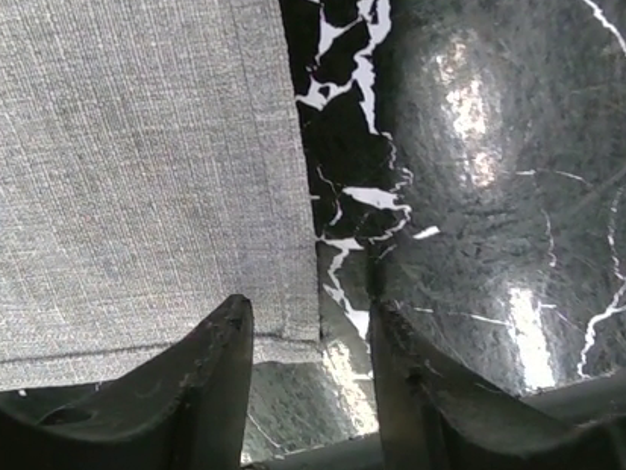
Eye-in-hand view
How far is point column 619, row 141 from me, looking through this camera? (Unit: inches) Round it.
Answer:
around 5 inches
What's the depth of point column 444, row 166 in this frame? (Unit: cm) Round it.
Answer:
around 14 centimetres
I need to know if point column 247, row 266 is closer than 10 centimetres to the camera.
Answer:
nope
